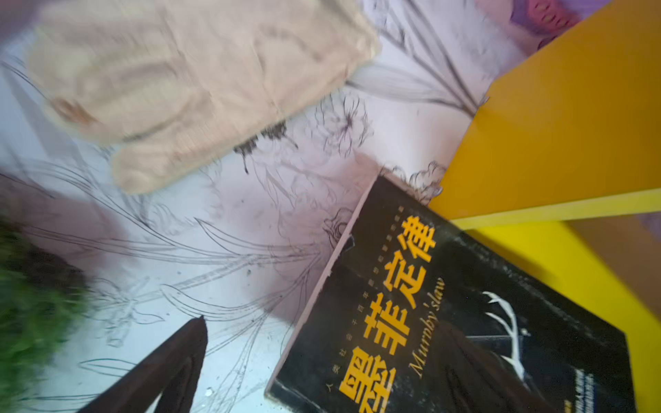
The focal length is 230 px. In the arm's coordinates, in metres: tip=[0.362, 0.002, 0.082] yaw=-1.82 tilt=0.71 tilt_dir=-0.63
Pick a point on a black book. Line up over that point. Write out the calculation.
Black book: at (464, 285)
Going straight down, the gripper lands at: (281, 297)
Gap right in the image ≈ 0.121 m
Gap up in the image ≈ 0.007 m
Image right, in the arm's axes = (cos(yaw), sin(yaw)) = (cos(-1.82), sin(-1.82)) = (-0.247, -0.969)
Image up, in the arm's axes = (-sin(yaw), cos(yaw)) = (0.969, -0.247)
Move = gap right × image right + gap up × image up = 0.121 × (-0.247, -0.969) + 0.007 × (0.969, -0.247) = (-0.023, -0.119) m
Target = tip + move = (0.362, 0.002) + (-0.023, -0.119) = (0.339, -0.117) m
Distance to move = √((-0.023)² + (-0.119)²) = 0.121 m
Lined up already (within 0.02 m)? 0.121 ≥ 0.02, so no
